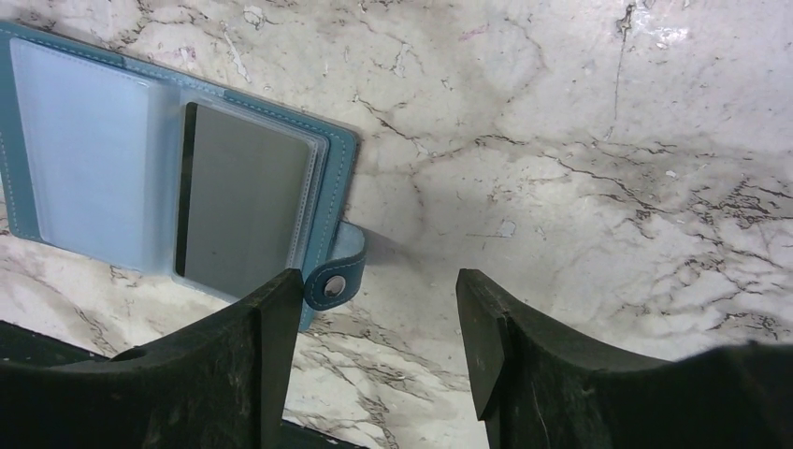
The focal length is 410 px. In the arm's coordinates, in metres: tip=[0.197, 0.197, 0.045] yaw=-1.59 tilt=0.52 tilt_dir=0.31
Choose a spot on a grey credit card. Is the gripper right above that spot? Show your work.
Grey credit card: at (246, 163)
Spot straight below the gripper: (397, 238)
Offset right in the image ≈ -0.061 m
Offset up in the image ≈ 0.035 m
Image right, in the arm's axes = (cos(yaw), sin(yaw)) = (cos(-1.59), sin(-1.59)) = (-0.019, -1.000)
Image up, in the arm's axes = (-sin(yaw), cos(yaw)) = (1.000, -0.019)
Move = offset right × image right + offset up × image up = -0.061 × (-0.019, -1.000) + 0.035 × (1.000, -0.019) = (0.036, 0.060) m
Target = tip + move = (0.197, 0.197) + (0.036, 0.060) = (0.233, 0.257) m
Distance to move = √(0.036² + 0.060²) = 0.070 m
Lined up (within 0.02 m)? 0.070 ≥ 0.02, so no
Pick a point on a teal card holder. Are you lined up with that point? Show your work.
Teal card holder: at (174, 178)
Spot straight below the gripper: (397, 238)
Offset right in the image ≈ -0.095 m
Offset up in the image ≈ 0.027 m
Image right, in the arm's axes = (cos(yaw), sin(yaw)) = (cos(-1.59), sin(-1.59)) = (-0.019, -1.000)
Image up, in the arm's axes = (-sin(yaw), cos(yaw)) = (1.000, -0.019)
Move = offset right × image right + offset up × image up = -0.095 × (-0.019, -1.000) + 0.027 × (1.000, -0.019) = (0.029, 0.094) m
Target = tip + move = (0.197, 0.197) + (0.029, 0.094) = (0.226, 0.291) m
Distance to move = √(0.029² + 0.094²) = 0.098 m
Lined up (within 0.02 m)? 0.098 ≥ 0.02, so no
